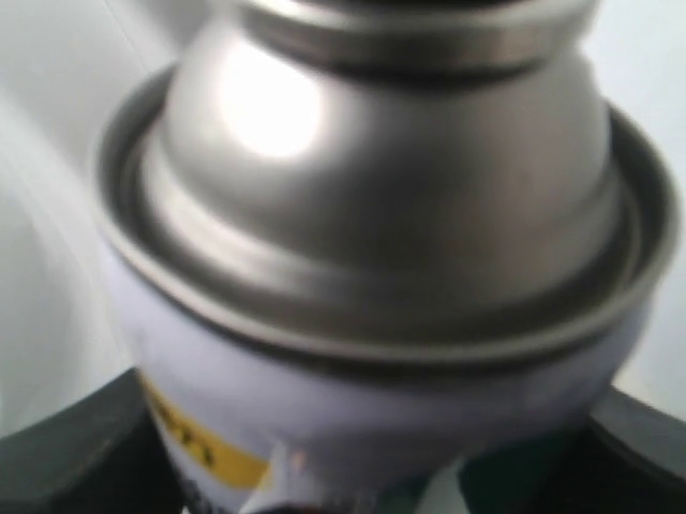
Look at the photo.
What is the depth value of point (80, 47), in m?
0.644 m
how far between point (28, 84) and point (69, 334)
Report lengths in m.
0.482 m
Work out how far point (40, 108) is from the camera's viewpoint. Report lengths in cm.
67.5 cm
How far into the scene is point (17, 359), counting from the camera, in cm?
91.0 cm
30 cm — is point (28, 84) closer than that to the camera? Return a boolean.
false
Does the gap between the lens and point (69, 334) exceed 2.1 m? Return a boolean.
false
